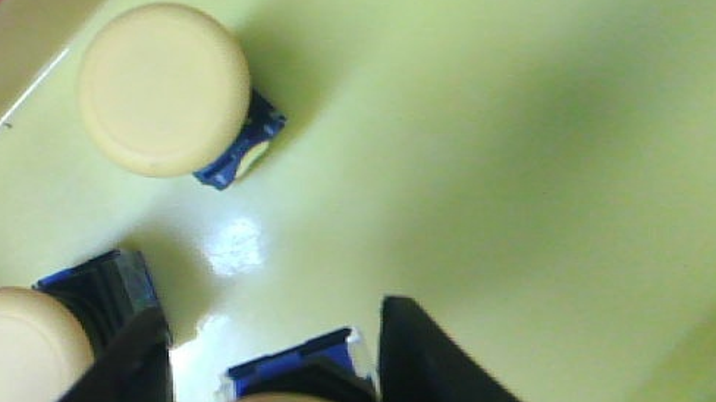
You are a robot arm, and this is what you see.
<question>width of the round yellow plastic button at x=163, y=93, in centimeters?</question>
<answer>3.7cm</answer>
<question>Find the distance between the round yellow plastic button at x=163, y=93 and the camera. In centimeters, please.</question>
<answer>15.8cm</answer>
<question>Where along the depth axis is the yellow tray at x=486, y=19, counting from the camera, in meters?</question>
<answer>0.225m</answer>
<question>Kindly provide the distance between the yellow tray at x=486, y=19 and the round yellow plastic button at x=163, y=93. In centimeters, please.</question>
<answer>11.6cm</answer>
